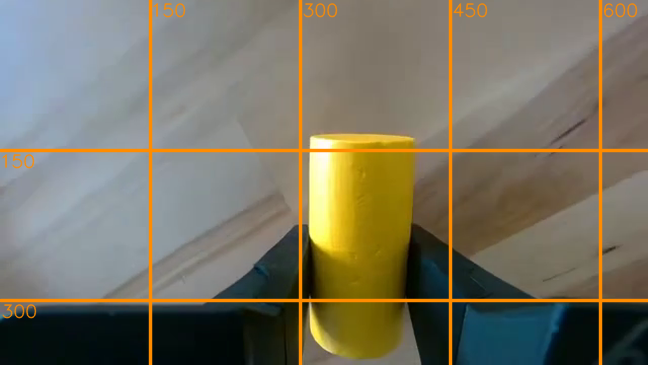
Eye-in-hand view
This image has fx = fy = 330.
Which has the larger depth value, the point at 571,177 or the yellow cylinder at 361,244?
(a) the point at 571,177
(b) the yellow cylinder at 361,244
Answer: a
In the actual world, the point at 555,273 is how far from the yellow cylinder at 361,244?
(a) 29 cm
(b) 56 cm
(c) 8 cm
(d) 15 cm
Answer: c
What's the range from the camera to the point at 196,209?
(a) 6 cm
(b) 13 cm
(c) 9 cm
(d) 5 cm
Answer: b
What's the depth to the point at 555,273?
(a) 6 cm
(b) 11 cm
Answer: b
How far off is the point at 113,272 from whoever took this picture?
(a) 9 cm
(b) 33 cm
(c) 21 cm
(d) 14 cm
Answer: d
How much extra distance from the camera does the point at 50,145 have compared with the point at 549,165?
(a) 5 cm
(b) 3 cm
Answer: b
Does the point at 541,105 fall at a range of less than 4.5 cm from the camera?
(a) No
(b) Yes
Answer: a
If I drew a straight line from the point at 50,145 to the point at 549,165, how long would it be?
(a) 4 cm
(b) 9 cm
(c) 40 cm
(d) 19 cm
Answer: d
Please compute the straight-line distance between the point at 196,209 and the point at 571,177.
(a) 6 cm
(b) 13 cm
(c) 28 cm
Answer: b
